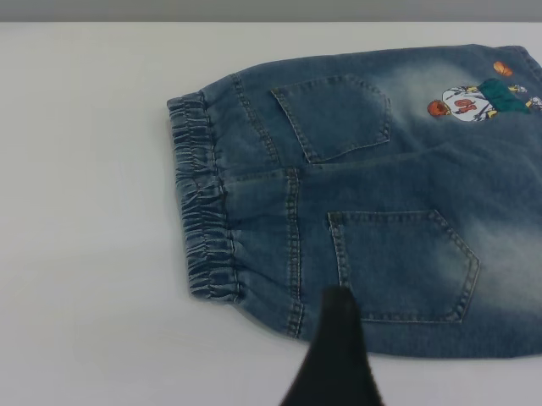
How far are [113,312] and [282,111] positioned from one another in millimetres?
278

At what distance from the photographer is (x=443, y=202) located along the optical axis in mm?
510

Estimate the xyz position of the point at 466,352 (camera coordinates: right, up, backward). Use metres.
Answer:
(0.160, -0.121, -0.443)

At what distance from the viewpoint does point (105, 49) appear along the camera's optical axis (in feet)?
2.09

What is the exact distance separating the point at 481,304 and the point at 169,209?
30.2 cm

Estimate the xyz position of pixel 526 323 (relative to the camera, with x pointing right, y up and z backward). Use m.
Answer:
(0.217, -0.100, -0.456)

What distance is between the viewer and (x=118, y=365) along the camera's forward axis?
1.380 feet

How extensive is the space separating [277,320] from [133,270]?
0.453ft

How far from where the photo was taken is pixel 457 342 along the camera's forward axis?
1.459 ft

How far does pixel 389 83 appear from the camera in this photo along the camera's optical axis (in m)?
0.61

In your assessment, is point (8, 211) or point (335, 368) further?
point (8, 211)

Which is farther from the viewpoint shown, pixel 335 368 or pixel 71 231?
pixel 71 231

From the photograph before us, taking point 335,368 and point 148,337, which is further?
point 148,337

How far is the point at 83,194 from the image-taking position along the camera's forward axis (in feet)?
1.67

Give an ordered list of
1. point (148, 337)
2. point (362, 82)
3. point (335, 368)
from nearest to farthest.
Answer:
point (335, 368) → point (148, 337) → point (362, 82)

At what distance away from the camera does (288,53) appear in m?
0.68

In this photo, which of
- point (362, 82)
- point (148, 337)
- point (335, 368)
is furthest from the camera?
point (362, 82)

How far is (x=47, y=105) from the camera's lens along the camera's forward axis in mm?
571

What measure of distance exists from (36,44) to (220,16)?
0.814ft

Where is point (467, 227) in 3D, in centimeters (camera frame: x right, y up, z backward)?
(18.1, -1.8, -49.8)

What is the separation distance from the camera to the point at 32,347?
420 mm

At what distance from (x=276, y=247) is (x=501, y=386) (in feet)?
0.74

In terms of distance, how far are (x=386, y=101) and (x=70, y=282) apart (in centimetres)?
38.1
